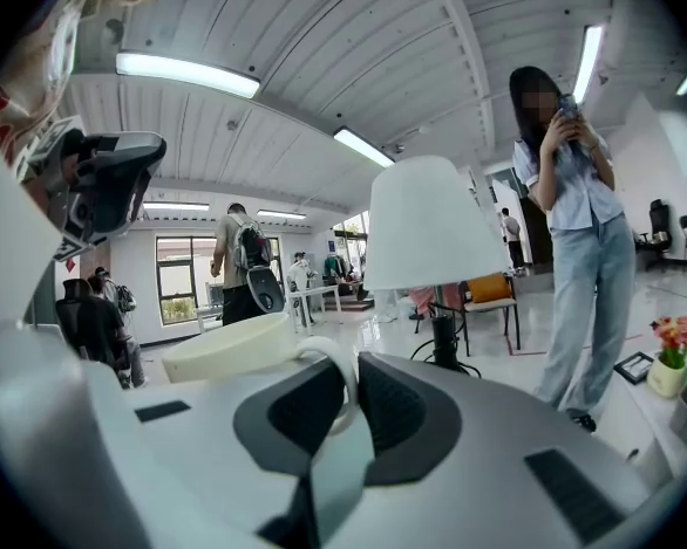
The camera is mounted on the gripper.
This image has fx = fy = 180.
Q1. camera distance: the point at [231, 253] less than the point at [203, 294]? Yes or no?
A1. Yes.

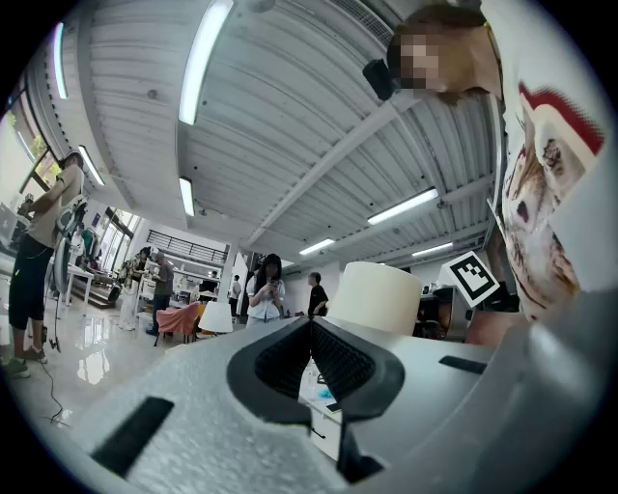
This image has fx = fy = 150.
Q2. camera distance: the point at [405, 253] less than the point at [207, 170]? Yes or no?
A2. No.

